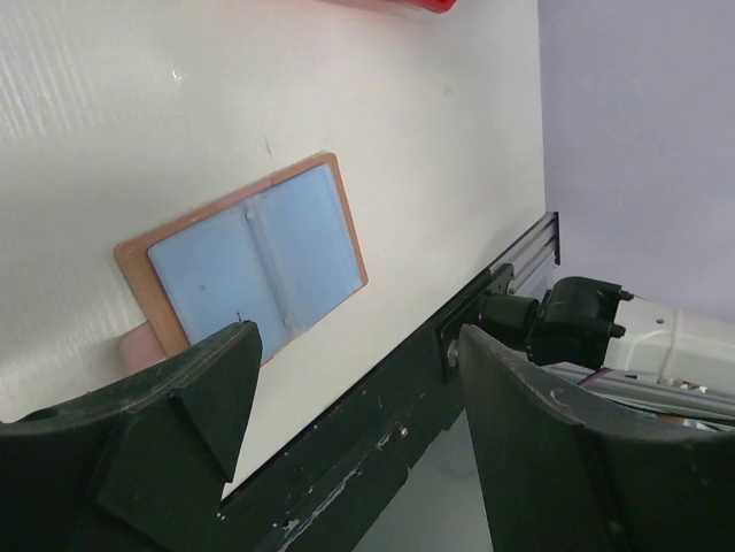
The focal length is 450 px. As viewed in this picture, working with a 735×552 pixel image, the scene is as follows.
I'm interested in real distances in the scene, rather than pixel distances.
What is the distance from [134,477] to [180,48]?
0.220 meters

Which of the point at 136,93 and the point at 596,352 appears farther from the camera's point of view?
the point at 596,352

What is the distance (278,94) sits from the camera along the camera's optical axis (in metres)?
0.275

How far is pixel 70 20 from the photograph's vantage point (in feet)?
0.612

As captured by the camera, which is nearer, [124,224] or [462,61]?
[124,224]

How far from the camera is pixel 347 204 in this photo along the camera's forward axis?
331mm

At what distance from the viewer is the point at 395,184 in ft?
1.249

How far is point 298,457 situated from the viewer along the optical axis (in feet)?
1.046

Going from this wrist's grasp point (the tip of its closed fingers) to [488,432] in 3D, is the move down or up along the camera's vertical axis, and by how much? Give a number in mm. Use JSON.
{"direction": "down", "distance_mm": 20}

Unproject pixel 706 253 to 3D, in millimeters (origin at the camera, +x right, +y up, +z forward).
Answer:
(479, 38, 637)

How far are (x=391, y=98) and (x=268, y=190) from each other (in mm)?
152

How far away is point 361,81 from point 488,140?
0.766ft

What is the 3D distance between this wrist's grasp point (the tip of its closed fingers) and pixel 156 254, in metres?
0.126

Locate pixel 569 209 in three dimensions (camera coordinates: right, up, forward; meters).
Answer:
(0.317, 0.114, 0.722)

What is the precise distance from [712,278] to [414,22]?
57.2 cm

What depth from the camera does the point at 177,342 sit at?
0.770 feet

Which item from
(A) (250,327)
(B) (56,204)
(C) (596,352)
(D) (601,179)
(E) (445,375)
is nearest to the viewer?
(A) (250,327)

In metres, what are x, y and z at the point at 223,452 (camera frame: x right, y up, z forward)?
(-0.038, -0.044, 0.113)

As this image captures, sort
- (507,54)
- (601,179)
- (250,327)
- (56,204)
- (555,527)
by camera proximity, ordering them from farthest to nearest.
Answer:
(601,179) > (507,54) > (56,204) > (250,327) > (555,527)

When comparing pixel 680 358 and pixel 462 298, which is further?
pixel 462 298

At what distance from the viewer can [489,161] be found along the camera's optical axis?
526mm

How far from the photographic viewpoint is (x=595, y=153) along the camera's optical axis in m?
0.664

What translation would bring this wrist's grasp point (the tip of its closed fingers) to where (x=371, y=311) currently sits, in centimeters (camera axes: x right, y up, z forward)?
(0.4, -0.9, 22.2)

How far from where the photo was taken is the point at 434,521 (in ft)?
1.621

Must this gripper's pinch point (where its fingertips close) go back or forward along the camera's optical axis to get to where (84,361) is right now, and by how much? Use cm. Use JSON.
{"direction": "forward", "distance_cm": 5.3}

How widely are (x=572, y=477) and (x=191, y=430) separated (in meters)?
0.074

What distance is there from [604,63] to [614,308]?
380mm
